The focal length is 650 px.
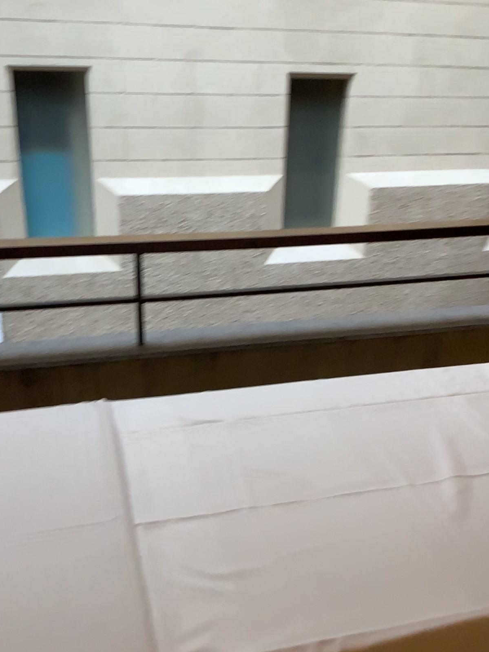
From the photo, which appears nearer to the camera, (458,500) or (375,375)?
(458,500)

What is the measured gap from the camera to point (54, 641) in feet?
3.15

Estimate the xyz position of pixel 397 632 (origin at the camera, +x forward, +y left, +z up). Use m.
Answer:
(1.00, -0.23, -0.46)

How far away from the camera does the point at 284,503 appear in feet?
4.19

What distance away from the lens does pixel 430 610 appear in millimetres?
1042

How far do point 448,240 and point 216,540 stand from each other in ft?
6.76

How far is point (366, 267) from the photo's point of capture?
2812 millimetres

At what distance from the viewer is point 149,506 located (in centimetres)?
125

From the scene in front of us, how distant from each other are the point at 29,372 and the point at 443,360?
168 cm

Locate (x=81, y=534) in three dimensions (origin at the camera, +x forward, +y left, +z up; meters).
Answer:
(1.17, 0.29, -0.37)

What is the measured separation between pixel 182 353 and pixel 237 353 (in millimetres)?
243

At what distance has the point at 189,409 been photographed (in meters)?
1.60

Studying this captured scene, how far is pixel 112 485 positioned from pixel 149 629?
367 mm

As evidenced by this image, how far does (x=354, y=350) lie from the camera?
9.16 ft

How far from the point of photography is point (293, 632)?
3.27 ft

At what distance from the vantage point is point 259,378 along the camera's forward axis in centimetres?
266

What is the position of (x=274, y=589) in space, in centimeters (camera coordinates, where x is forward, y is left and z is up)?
(108, -5, -43)

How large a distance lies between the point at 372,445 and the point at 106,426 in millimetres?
610

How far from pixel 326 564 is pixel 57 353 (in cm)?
162
